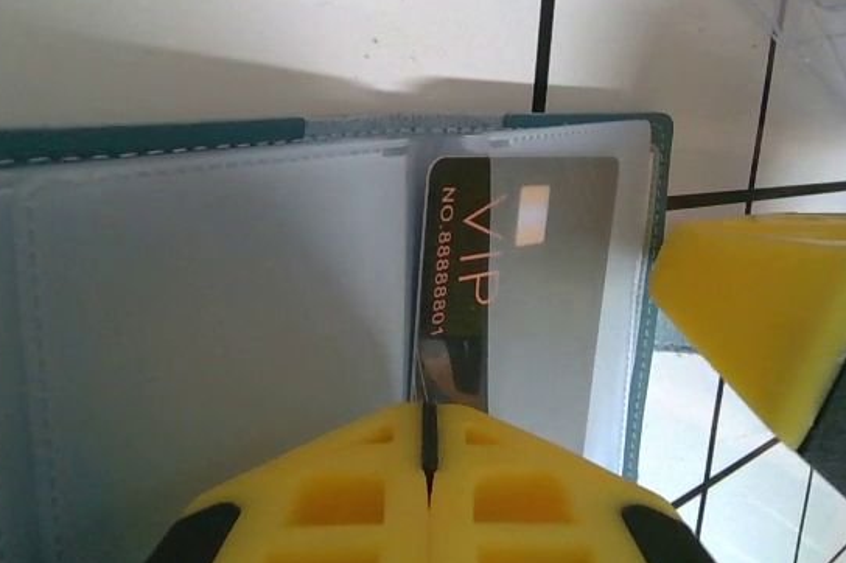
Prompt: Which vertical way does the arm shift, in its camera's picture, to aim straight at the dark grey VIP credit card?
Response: up

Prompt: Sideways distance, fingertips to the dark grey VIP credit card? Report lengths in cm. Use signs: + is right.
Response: 1.4

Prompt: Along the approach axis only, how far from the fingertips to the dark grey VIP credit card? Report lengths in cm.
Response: 1.8

